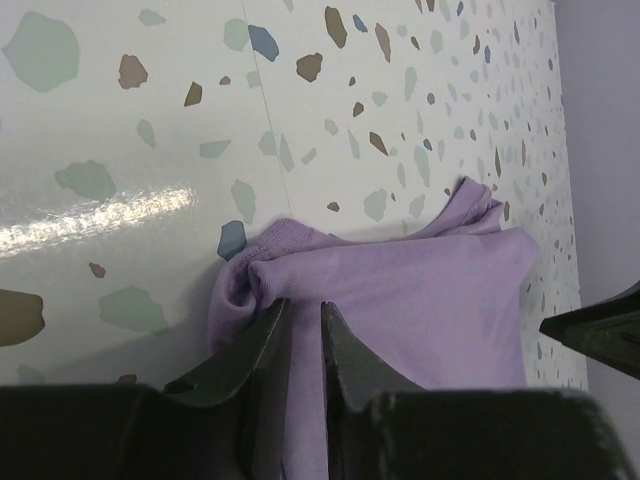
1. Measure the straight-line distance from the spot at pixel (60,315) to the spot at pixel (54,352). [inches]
0.4 inches.
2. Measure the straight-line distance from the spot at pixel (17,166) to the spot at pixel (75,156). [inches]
0.5 inches.
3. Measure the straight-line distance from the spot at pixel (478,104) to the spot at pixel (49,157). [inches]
11.7 inches.
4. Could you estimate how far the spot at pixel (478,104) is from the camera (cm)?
30.9 centimetres.
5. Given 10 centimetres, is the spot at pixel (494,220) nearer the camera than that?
No.
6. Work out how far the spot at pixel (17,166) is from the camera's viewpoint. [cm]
9.9 centimetres.
